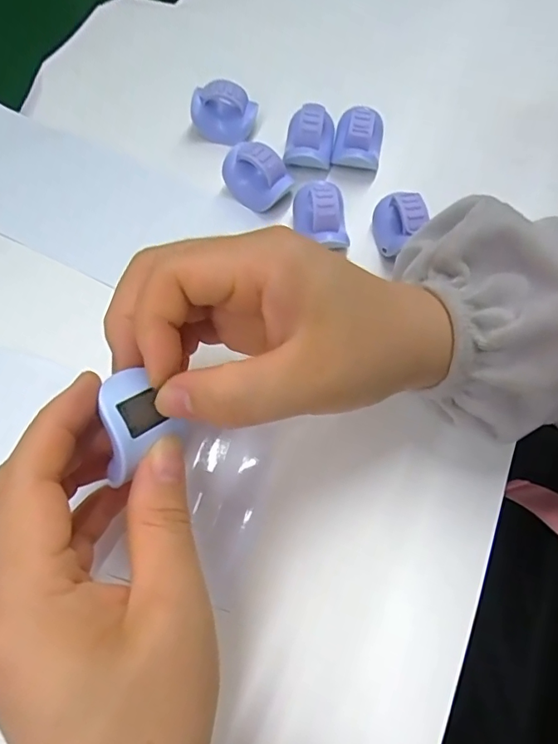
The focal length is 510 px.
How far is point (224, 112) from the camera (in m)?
0.318
